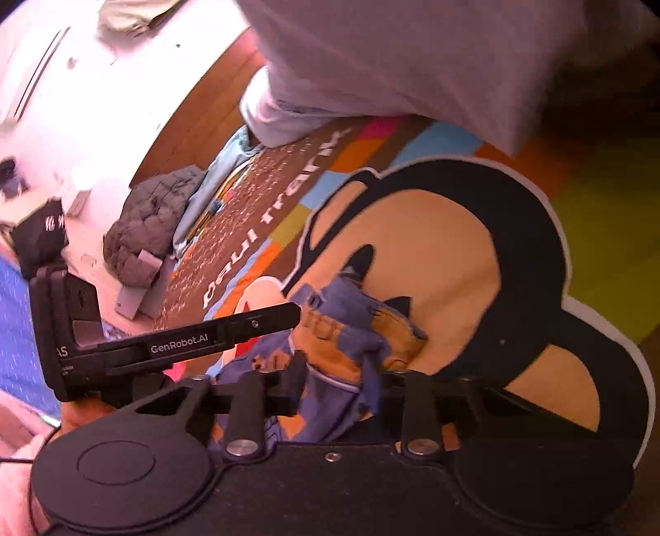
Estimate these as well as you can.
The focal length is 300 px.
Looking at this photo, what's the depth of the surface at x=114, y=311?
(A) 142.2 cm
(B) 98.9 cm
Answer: A
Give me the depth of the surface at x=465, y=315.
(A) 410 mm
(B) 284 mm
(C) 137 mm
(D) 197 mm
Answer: C
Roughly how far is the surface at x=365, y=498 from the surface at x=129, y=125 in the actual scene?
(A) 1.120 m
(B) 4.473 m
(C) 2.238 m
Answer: C
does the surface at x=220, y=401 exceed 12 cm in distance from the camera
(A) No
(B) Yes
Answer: A
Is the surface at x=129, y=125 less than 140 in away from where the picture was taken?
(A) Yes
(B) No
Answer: A
